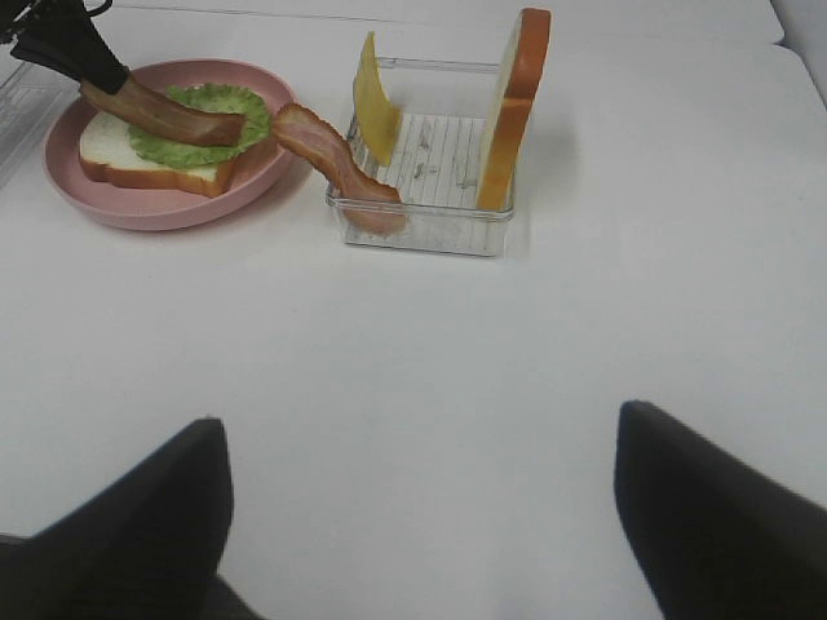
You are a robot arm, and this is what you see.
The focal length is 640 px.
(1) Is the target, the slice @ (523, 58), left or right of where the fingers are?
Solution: right
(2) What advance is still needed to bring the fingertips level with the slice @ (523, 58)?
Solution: 13.7 in
